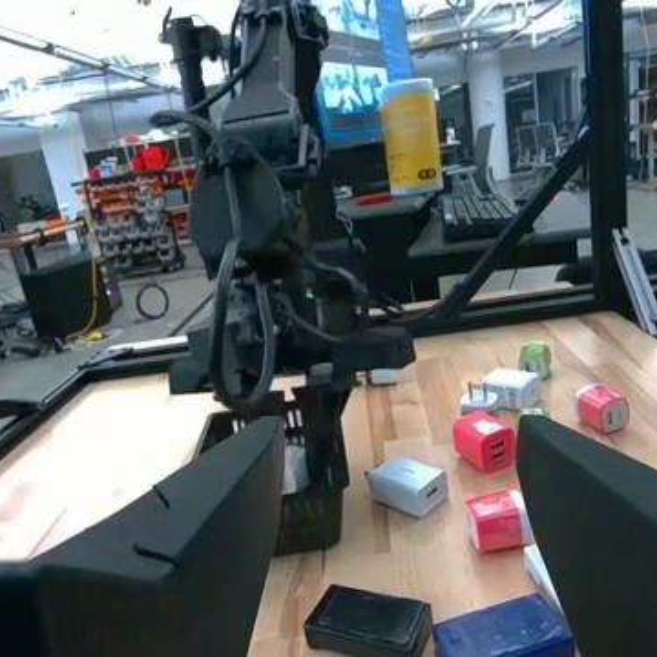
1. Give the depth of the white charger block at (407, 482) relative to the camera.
It's 420 millimeters away.
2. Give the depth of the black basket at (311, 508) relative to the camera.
It's 391 millimeters away.
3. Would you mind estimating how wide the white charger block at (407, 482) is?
Roughly 36 millimeters.
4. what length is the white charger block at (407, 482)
I'd guess 57 millimeters.
